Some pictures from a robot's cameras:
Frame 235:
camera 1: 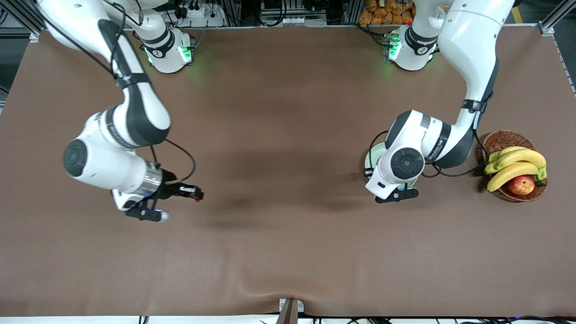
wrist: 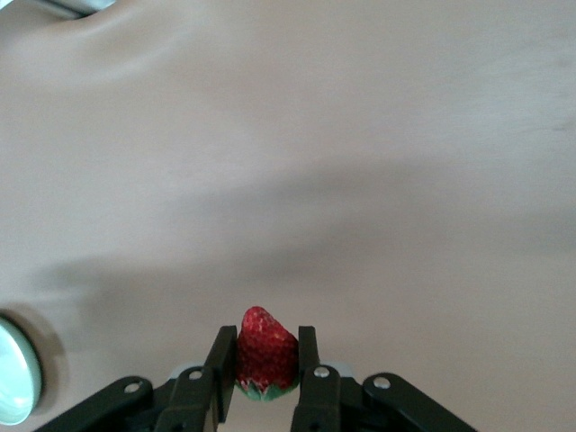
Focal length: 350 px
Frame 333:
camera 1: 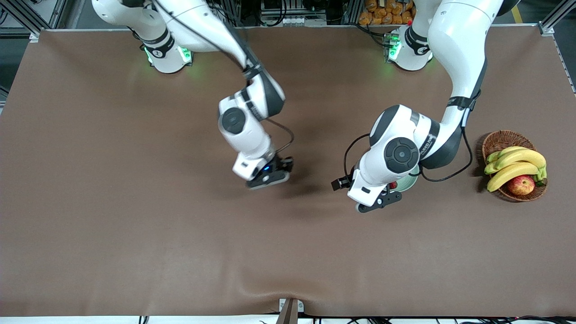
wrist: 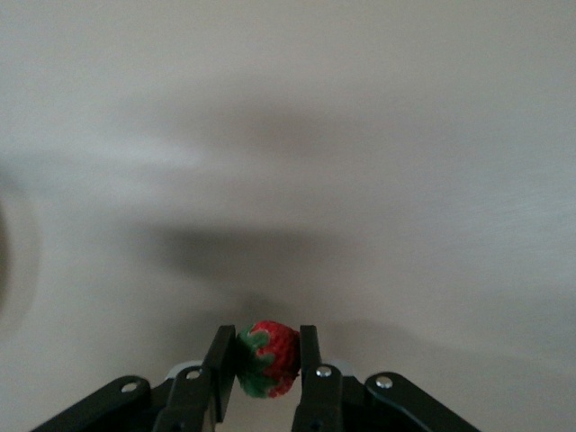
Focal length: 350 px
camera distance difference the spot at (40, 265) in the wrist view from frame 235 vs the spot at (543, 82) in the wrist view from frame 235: 25.1 centimeters
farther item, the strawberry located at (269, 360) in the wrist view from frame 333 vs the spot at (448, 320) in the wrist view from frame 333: The spot at (448, 320) in the wrist view from frame 333
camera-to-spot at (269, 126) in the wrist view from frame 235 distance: 35.5 centimeters
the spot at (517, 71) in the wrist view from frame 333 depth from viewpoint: 21.1 centimeters
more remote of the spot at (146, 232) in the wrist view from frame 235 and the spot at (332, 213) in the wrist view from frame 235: The spot at (146, 232) in the wrist view from frame 235
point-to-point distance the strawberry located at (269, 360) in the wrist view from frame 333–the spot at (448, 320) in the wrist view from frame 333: 12.9 centimeters
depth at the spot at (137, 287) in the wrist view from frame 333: 27.1 centimeters
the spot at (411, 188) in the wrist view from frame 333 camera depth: 22.4 centimeters
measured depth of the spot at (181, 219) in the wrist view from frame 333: 26.4 centimeters
